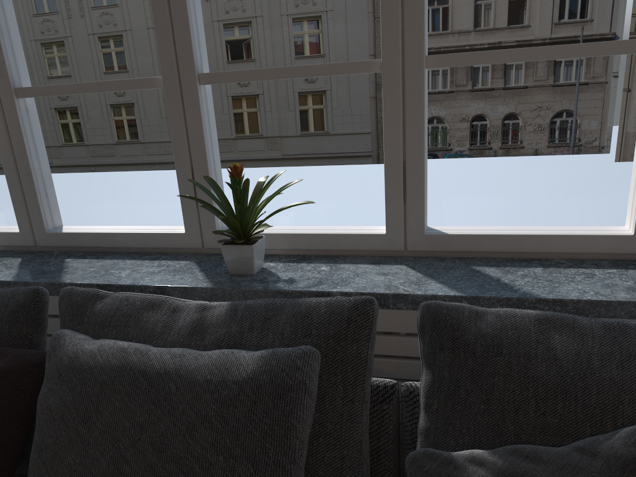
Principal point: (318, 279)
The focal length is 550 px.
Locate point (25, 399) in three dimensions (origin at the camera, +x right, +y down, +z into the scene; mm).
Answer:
(-684, 280, 1283)

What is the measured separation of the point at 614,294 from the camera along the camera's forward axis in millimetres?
1322

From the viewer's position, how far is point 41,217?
201 centimetres

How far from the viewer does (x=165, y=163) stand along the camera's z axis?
59.6 metres

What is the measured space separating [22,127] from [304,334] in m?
1.38

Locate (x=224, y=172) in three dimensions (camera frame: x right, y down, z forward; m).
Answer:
(-9.85, -11.32, 57.87)

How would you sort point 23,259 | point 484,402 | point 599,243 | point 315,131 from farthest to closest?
point 315,131, point 23,259, point 599,243, point 484,402

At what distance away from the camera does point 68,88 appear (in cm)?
182

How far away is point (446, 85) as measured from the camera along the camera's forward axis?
172ft

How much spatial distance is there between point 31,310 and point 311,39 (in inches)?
2263

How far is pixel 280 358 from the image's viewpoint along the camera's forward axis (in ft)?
3.69

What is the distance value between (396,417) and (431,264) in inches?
20.6

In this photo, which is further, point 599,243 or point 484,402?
point 599,243

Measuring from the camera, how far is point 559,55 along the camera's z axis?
143cm

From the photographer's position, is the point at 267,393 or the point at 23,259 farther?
the point at 23,259

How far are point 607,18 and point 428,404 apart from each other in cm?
5417

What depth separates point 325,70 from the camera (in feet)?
5.22

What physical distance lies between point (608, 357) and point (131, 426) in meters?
0.95

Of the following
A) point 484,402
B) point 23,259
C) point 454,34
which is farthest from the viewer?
point 454,34

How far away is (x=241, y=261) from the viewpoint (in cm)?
162

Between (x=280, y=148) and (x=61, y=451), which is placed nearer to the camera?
(x=61, y=451)

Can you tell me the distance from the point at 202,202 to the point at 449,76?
182 feet

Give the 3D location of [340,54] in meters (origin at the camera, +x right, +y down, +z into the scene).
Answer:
(2.15, -22.01, 53.62)
